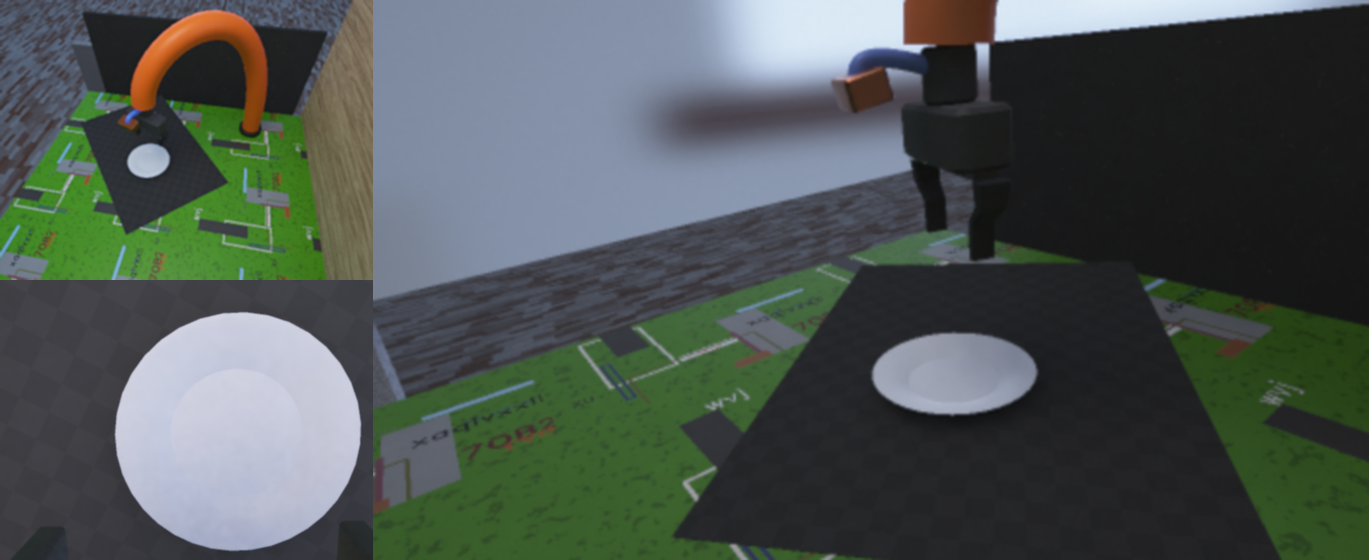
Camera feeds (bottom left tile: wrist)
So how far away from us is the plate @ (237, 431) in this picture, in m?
It's 0.258 m away.
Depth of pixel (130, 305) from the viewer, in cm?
Pixel (130, 305) sits about 24.8 cm away.
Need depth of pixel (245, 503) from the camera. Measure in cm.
It's about 26.5 cm away.
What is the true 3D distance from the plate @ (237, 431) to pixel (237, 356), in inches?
I'd say 1.9 in.
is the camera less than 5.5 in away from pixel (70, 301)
No
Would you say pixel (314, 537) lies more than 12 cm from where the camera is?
Yes
